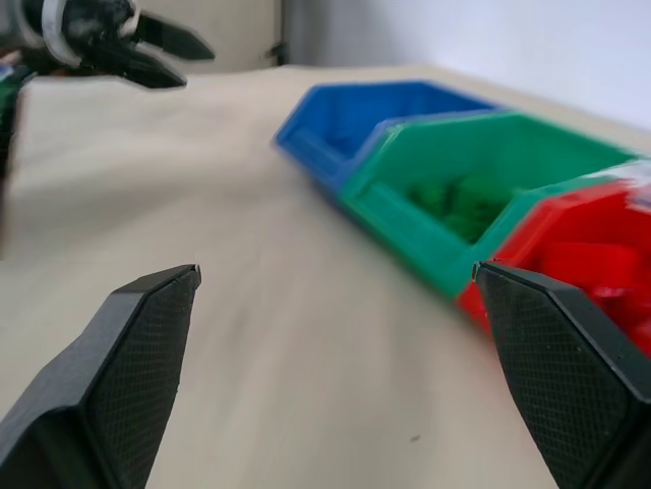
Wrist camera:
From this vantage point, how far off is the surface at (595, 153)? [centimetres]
28.9 cm.
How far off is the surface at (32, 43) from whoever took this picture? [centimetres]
29.1 cm.
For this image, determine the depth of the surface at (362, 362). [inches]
7.9 in.
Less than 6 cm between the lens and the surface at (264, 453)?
No.
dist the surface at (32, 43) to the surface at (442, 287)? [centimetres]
33.3 cm.
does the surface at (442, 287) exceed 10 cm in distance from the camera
Yes.
